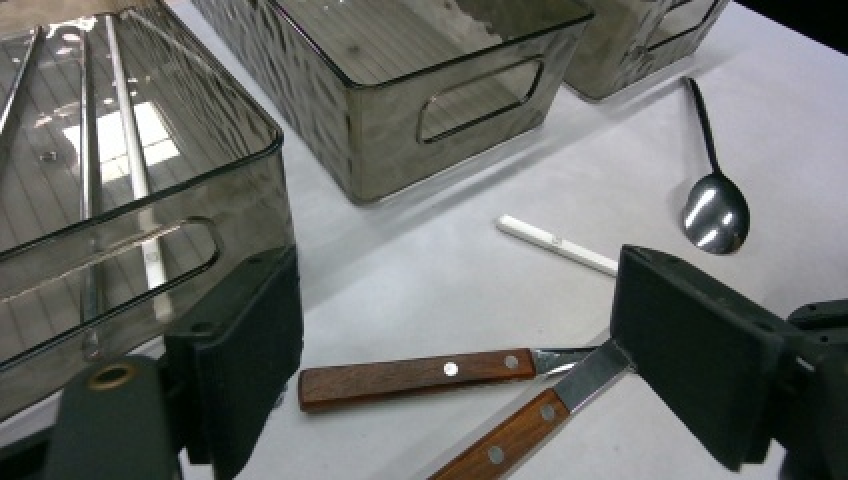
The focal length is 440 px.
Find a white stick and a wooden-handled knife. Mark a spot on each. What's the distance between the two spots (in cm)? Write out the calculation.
White stick: pixel (511, 225), depth ≈ 23.7 cm
Wooden-handled knife: pixel (343, 385), depth ≈ 17.1 cm
Difference across the image ≈ 10.3 cm
Depth difference = 23.7 − 17.1 = 6.6 cm
Total distance = √(difference across the image² + depth difference²) = √(10.3² + 6.6²) = 12.2 cm
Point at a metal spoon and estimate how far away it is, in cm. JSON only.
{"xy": [717, 215], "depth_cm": 25.3}
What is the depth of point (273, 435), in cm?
16.6
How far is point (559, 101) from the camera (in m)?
0.314
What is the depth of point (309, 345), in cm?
18.8
